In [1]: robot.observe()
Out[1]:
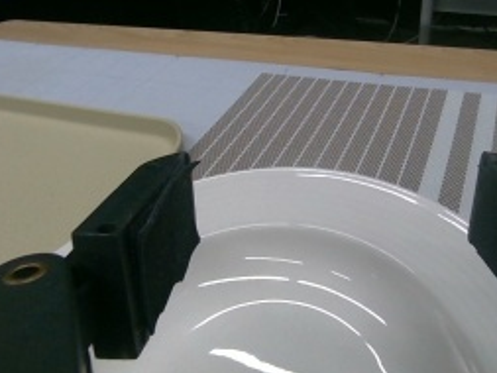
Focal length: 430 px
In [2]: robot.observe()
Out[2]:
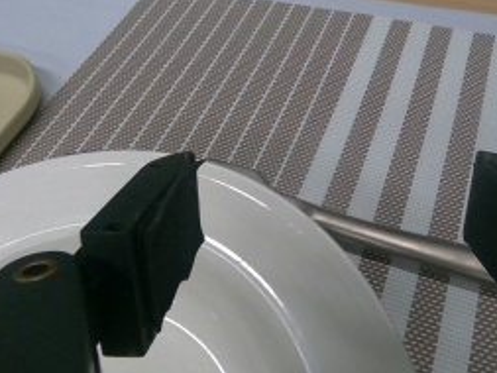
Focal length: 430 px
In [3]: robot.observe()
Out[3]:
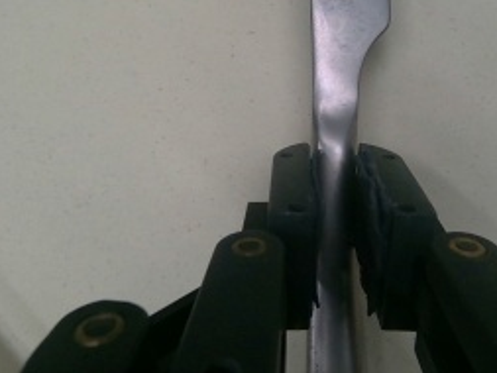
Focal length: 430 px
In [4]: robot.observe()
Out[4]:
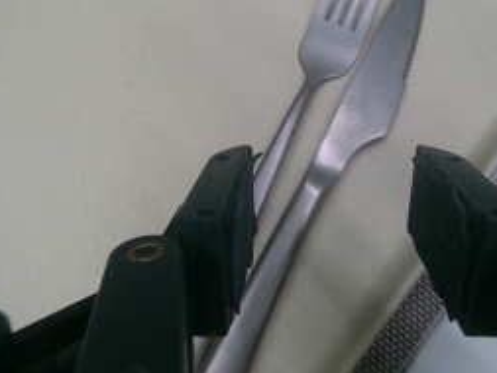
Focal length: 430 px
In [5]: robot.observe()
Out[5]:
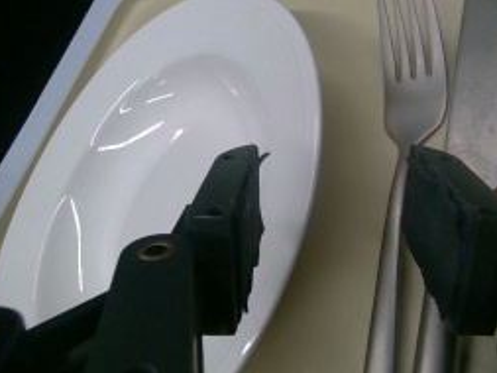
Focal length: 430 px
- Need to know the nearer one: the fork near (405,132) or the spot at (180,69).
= fork near (405,132)
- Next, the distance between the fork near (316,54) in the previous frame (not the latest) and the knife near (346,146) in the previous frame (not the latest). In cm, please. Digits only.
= 4.2
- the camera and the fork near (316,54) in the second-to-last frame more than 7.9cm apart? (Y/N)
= Y
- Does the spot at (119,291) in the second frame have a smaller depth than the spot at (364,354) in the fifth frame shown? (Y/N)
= Y
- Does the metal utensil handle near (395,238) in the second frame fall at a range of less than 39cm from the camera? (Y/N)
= Y
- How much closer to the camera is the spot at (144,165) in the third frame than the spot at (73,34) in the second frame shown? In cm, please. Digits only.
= 14.5
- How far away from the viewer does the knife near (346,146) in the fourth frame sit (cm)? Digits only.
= 15.3
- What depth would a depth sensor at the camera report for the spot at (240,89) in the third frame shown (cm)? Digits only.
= 12.4
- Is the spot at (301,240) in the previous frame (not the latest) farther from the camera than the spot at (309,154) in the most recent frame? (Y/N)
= Y
